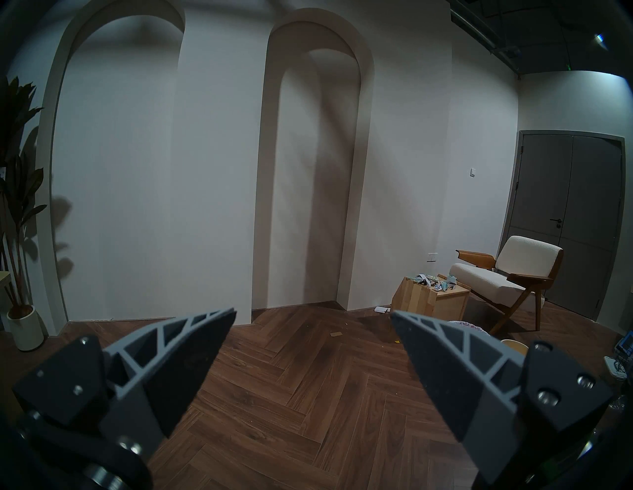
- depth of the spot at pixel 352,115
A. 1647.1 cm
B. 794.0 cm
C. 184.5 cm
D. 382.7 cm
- C. 184.5 cm
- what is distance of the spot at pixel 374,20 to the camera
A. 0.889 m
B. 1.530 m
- B. 1.530 m
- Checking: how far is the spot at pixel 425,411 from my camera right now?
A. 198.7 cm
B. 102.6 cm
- B. 102.6 cm
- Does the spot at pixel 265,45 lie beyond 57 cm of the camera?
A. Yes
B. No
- A. Yes
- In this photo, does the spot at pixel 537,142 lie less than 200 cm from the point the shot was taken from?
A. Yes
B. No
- B. No
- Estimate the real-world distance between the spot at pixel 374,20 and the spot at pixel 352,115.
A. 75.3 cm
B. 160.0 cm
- A. 75.3 cm
